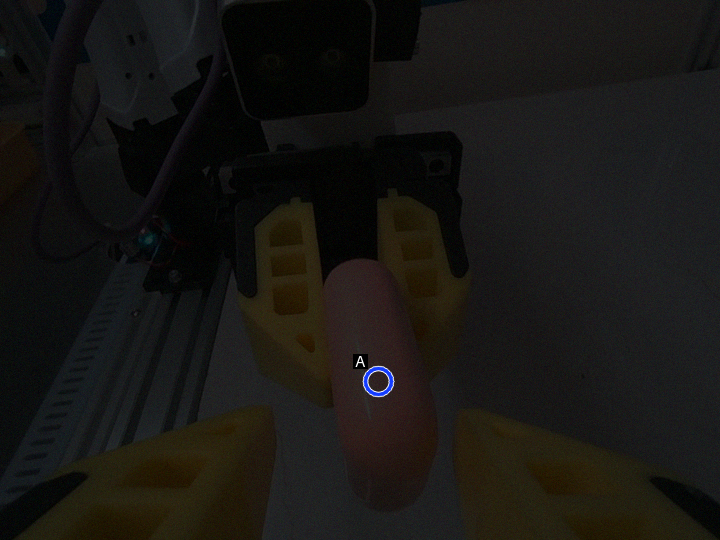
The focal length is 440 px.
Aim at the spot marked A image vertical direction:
up
